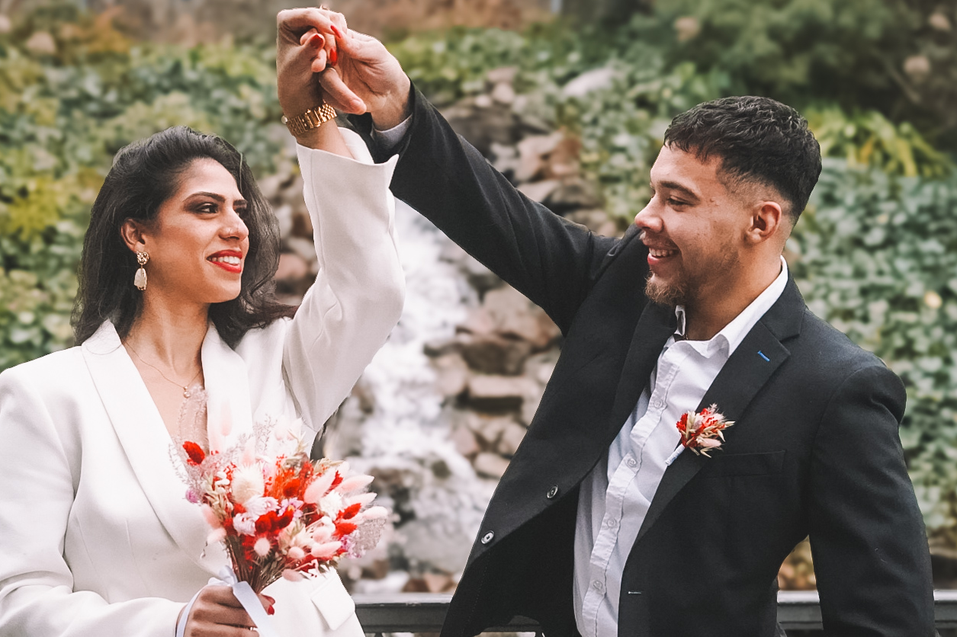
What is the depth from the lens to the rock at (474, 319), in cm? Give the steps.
Edge pixels: (457, 326), (496, 326)
True size parallel to the image plane ≈ 27.3 cm
Size in the image = 496 - 457 = 39 px
Focal length ≈ 1080 px
Distance from the camera = focal length * true size / size in the image = 1080 * 27.3 / 39 = 756.0 cm
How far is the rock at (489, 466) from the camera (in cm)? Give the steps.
Edge pixels: (475, 456), (505, 471)
True size parallel to the image plane ≈ 22.0 cm
Size in the image = sqrt((505 - 475)^2 + (471 - 456)^2) = 34 px
Distance from the camera = focal length * true size / size in the image = 1080 * 22.0 / 34 = 698.8 cm
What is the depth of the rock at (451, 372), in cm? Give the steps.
Edge pixels: (444, 354), (457, 395)
True size parallel to the image plane ≈ 29.8 cm
Size in the image = sqrt((457 - 444)^2 + (395 - 354)^2) = 43 px
Distance from the camera = focal length * true size / size in the image = 1080 * 29.8 / 43 = 748.5 cm
